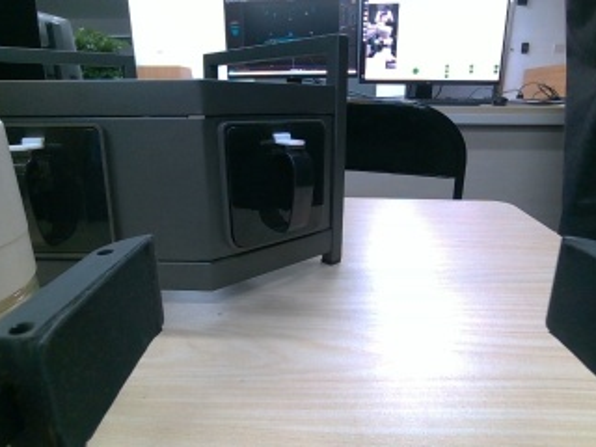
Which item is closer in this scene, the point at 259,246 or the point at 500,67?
the point at 259,246

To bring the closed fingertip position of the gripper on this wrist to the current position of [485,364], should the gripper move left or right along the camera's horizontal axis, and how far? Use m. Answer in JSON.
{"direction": "right", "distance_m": 0.076}

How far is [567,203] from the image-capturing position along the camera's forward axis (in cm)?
124.1

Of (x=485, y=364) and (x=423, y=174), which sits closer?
(x=485, y=364)

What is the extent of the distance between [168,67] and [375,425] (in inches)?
167.35

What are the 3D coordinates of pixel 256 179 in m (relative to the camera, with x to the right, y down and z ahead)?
(-0.024, -0.025, 0.234)

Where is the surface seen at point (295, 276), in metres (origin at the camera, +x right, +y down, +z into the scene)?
(-0.002, 0.039, 0.301)

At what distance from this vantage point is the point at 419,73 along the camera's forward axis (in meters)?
1.760

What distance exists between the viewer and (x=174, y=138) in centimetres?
21.5

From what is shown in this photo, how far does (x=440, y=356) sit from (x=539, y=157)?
158.8cm

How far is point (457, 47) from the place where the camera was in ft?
5.573

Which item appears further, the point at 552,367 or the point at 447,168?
the point at 447,168

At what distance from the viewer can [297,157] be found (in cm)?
22.6

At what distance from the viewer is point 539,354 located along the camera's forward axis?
0.645 ft

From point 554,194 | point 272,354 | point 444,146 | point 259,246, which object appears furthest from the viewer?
point 554,194

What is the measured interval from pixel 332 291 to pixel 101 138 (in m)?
0.166

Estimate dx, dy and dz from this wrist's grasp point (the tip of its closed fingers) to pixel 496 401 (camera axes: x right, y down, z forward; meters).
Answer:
(0.069, 0.068, 0.053)

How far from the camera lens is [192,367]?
0.630 feet

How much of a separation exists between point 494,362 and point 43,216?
9.91 inches

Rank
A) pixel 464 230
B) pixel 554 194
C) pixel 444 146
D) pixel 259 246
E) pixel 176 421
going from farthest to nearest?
pixel 554 194 > pixel 444 146 > pixel 464 230 > pixel 259 246 > pixel 176 421

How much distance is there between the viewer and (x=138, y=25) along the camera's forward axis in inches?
154.69

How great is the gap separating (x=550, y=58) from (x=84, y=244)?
564.4 centimetres

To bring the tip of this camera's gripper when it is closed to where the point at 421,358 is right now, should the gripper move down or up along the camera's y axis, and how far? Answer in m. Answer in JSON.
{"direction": "down", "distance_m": 0.060}

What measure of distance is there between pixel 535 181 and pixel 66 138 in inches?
65.87

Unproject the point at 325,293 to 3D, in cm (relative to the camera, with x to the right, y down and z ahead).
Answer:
(1.8, 4.6, 27.0)

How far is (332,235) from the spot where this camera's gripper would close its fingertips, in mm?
187

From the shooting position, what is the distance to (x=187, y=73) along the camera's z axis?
3909mm
